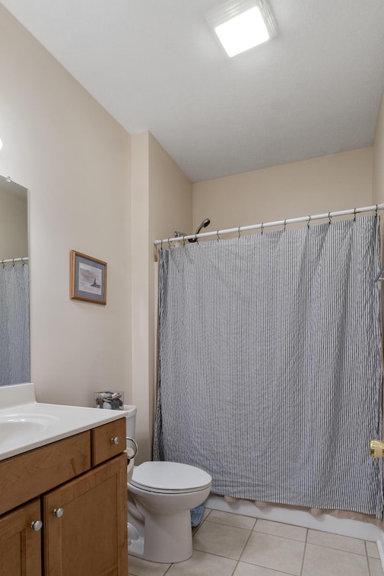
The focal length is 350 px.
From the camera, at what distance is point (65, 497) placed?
99 centimetres

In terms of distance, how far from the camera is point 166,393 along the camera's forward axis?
7.72ft

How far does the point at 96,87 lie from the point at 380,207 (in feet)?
5.59

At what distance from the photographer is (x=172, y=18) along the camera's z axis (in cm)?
167

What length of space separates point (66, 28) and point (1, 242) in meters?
1.04

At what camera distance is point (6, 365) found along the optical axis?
1.42 metres

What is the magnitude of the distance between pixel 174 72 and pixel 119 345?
156 cm

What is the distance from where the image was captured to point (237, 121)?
2.36 m

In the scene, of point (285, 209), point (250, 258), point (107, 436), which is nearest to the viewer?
point (107, 436)

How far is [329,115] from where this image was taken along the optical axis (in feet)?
7.60

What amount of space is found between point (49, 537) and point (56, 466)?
0.61 ft

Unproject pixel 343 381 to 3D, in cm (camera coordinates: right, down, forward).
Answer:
(86, 54, 199)

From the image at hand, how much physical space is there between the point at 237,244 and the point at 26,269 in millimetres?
1294

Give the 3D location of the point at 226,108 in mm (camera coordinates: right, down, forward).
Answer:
(204, -1076, 2233)

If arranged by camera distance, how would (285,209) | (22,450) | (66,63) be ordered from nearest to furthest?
(22,450)
(66,63)
(285,209)

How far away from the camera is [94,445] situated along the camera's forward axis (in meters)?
1.13

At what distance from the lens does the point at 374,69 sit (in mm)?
1956

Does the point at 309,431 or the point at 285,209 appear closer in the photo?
the point at 309,431

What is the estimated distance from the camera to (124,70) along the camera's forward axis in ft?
6.41

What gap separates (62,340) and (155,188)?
1.30 meters

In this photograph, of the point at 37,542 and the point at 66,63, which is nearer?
the point at 37,542

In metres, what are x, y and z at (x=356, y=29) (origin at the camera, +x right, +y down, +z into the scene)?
(0.74, -1.17, 1.72)

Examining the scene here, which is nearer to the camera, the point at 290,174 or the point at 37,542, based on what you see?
the point at 37,542
